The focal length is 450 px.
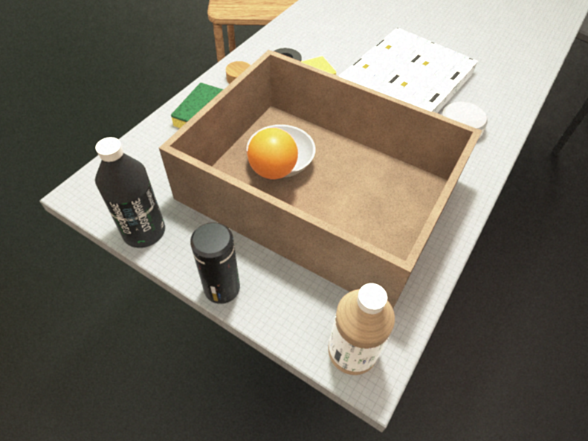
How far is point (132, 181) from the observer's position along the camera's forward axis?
59.9 cm

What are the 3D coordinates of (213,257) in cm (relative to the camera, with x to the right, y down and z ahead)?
(-9.7, 4.5, 54.3)

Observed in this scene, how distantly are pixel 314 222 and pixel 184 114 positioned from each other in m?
0.400

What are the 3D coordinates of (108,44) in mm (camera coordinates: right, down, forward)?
(-872, -826, 2115)

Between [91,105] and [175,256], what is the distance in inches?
56.69

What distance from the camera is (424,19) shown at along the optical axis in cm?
112.2

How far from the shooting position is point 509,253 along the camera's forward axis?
148.3 centimetres

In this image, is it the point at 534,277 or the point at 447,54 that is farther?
the point at 534,277

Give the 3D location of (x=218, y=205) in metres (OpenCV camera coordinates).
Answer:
(-0.116, -0.023, 0.691)

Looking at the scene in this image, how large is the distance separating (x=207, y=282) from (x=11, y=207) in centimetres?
127.5

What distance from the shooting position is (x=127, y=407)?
1.166 metres

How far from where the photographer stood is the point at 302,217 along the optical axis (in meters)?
0.595

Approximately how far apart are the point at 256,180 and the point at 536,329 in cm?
102.7

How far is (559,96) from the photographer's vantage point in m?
1.983

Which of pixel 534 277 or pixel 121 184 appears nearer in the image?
pixel 121 184

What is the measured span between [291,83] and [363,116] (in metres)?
0.152

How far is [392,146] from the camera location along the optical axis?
2.663 feet

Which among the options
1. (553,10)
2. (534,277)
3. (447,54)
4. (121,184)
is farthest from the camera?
(534,277)

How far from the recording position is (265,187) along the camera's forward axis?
0.778 meters

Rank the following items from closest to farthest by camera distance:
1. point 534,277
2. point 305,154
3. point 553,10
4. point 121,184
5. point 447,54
1. point 121,184
2. point 305,154
3. point 447,54
4. point 553,10
5. point 534,277

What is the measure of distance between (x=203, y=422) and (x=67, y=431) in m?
0.338

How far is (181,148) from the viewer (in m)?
0.695
